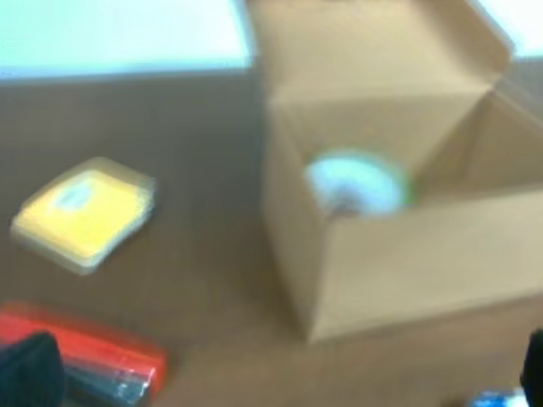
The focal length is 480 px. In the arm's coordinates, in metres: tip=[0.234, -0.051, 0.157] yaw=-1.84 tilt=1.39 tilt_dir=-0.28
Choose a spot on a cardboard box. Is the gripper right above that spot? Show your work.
Cardboard box: at (381, 49)
Where the gripper would land: below the image
Error right in the image ≈ 0.072 m
Error up in the image ≈ 0.334 m
Image right, in the arm's axes = (cos(yaw), sin(yaw)) = (cos(-1.84), sin(-1.84)) = (-0.266, -0.964)
Image up, in the arm's axes = (-sin(yaw), cos(yaw)) = (0.964, -0.266)
Move = error right × image right + error up × image up = 0.072 × (-0.266, -0.964) + 0.334 × (0.964, -0.266) = (0.303, -0.158) m
Target = tip + move = (0.234, -0.051) + (0.303, -0.158) = (0.537, -0.209) m
Length of the move = √(0.303² + (-0.158)²) = 0.342 m
Lined up (within 0.02 m)? 0.342 ≥ 0.02, so no
